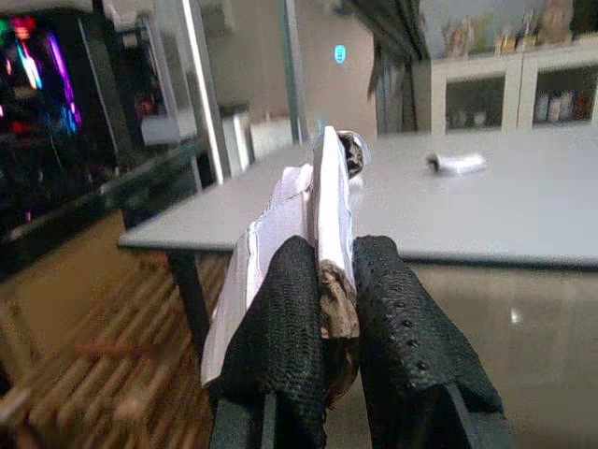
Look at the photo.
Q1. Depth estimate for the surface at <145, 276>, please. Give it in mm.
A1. 928

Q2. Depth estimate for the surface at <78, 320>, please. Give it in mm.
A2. 848

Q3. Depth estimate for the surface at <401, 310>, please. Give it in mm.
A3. 64

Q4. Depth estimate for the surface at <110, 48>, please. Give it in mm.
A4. 1076

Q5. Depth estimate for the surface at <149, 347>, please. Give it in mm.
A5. 663

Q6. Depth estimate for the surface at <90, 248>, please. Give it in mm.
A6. 904

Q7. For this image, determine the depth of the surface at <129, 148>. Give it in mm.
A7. 1128

